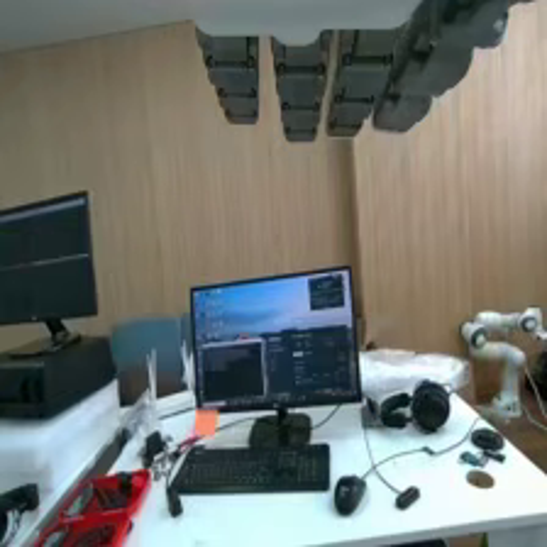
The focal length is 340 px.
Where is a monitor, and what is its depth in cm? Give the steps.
Position in the image: (279, 345)
Endpoints: (197, 354), (355, 340)
Apparent size = √((355 − 197)² + (354 − 340)²) = 159 px
Actual size ≈ 52.3 cm
Distance = focal length × actual size / apparent size = 340 × 52.3 / 159 = 111.8 cm
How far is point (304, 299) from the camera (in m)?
1.082
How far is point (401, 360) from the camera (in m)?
1.188
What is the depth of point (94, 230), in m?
2.798
